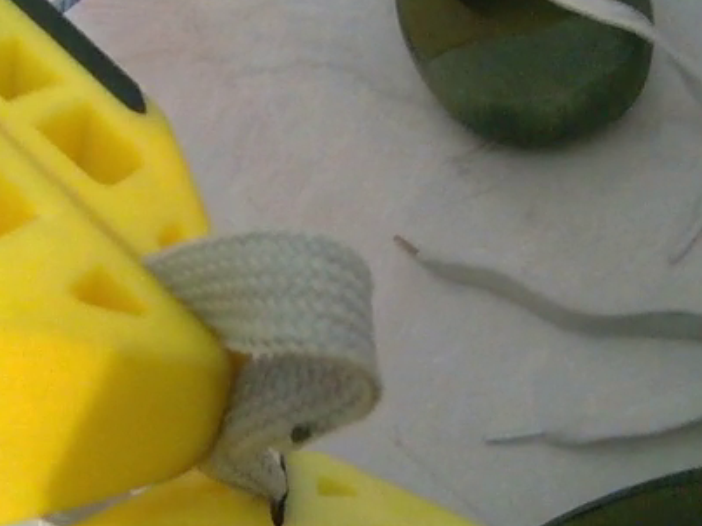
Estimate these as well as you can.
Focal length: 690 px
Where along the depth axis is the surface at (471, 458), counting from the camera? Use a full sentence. The range from the camera to the surface at (471, 458) is 24.0 cm.
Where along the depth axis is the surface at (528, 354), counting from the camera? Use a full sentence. The range from the camera to the surface at (528, 354) is 25.3 cm.
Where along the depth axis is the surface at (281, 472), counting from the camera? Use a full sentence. The range from the camera to the surface at (281, 472) is 8.1 cm.
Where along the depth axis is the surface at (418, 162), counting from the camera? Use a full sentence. The range from the camera to the surface at (418, 162) is 32.3 cm.
